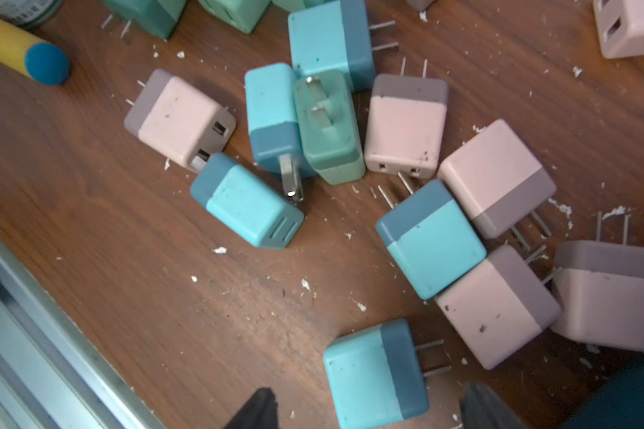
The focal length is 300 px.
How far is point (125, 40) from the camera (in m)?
0.233
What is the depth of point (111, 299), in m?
0.203
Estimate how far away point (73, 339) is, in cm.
20.2
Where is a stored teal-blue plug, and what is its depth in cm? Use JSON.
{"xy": [227, 190], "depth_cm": 16.0}
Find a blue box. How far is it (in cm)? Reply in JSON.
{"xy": [372, 363], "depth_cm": 15.8}
